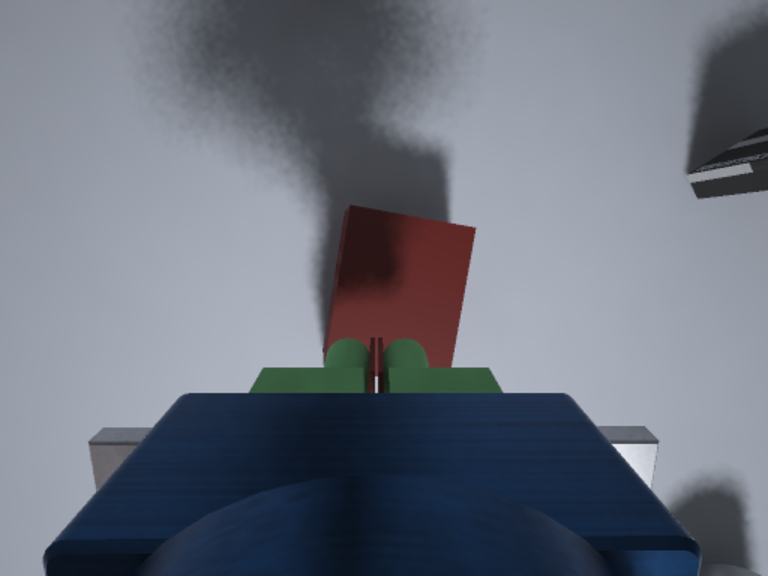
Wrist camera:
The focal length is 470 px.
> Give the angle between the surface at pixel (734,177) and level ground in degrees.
90
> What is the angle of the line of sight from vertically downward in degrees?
9
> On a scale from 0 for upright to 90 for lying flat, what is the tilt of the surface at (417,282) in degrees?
90
